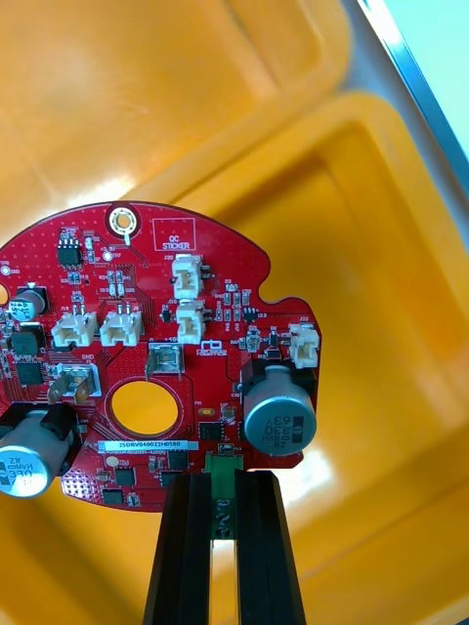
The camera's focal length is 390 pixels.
* **line length the spot at pixel (445, 533) to the yellow bin at (391, 341) (centimetres):** 15.4
* **the yellow bin at (391, 341) distance to camera (centimetres):** 26.8
* **distance camera to the spot at pixel (159, 390) (centimetres):** 26.5
* **sensor-to-spot at pixel (76, 22) distance (centimetres):** 22.2
* **line length the spot at pixel (423, 529) to the spot at pixel (397, 156) (centimetres):** 27.3
* **the spot at pixel (423, 529) depth estimate (centimetres):** 28.8
* **the spot at pixel (387, 307) depth beyond the spot at pixel (397, 156) (centimetres):** 8.0
* **farther item, the spot at pixel (45, 101) vs the spot at pixel (445, 533):** spot at pixel (445, 533)
